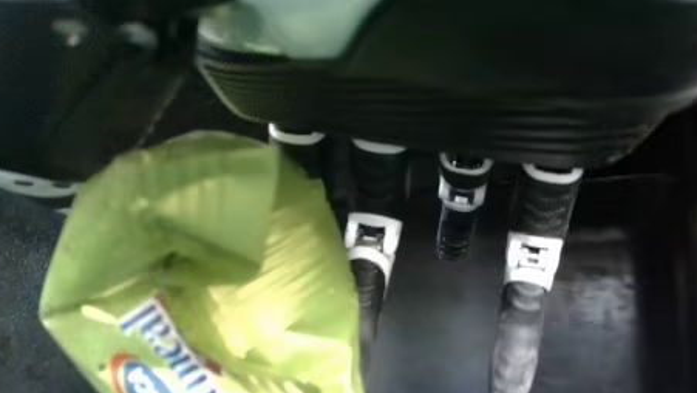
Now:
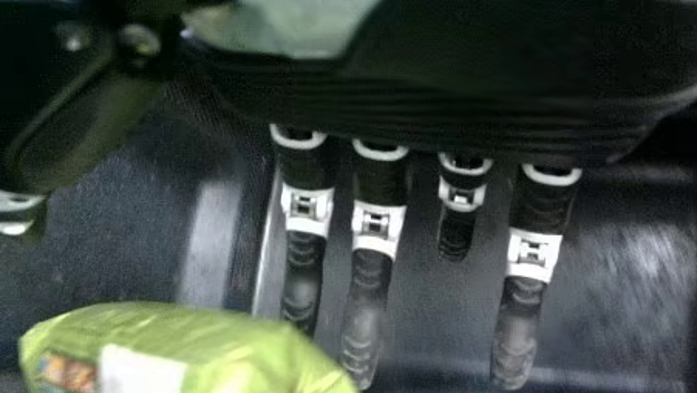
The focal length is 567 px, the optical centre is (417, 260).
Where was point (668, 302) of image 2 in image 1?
[616, 345]
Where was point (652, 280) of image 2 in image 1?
[600, 327]
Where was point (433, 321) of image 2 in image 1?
[419, 382]
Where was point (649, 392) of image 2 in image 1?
out of view
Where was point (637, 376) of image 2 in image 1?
out of view
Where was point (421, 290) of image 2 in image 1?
[406, 357]
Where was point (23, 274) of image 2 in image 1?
out of view
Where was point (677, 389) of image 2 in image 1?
out of view
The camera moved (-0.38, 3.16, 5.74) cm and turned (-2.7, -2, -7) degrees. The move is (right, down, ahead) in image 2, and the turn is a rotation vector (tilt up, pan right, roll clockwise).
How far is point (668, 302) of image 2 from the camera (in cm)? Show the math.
In image 1: (616, 345)
Lens distortion: too large to triangulate
Depth by eye: about 29.3 cm
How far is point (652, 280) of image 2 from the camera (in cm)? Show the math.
In image 1: (600, 327)
Lens distortion: too large to triangulate
Depth by eye: about 29.9 cm
